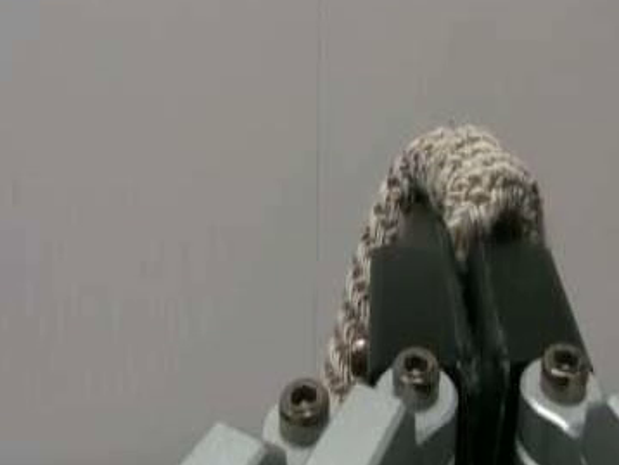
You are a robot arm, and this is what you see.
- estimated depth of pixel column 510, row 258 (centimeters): 11.7
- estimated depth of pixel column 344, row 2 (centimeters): 65.8
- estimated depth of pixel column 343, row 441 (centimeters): 7.8
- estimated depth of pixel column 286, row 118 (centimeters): 66.0
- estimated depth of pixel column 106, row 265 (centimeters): 64.8
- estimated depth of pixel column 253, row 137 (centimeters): 65.7
